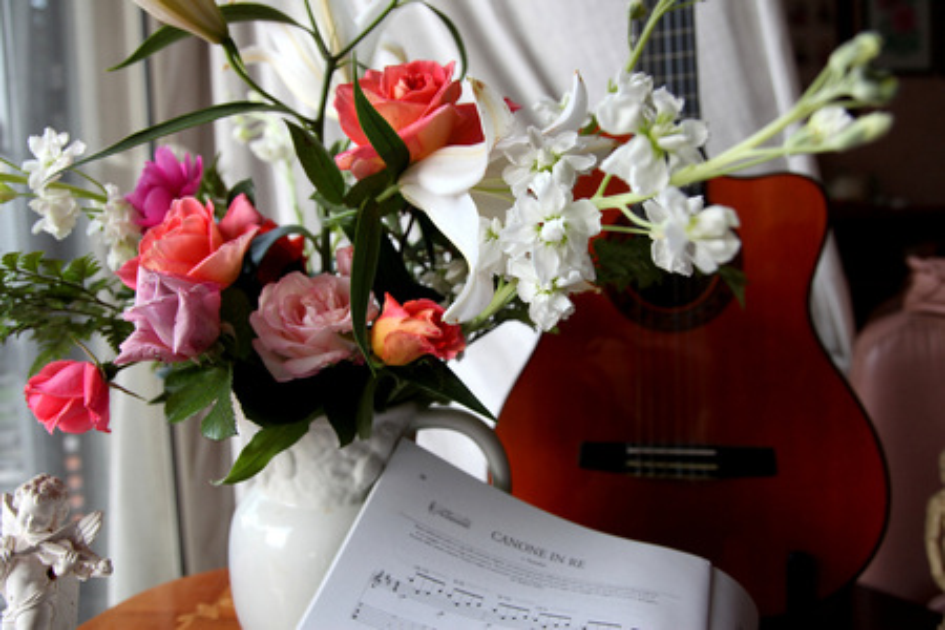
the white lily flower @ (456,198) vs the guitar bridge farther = guitar bridge
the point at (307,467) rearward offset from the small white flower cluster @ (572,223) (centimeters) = 17.5
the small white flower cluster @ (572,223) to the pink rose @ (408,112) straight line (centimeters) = 14.0
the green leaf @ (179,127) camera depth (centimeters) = 56.3
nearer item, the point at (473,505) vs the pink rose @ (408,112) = pink rose @ (408,112)
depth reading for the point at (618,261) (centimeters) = 65.5
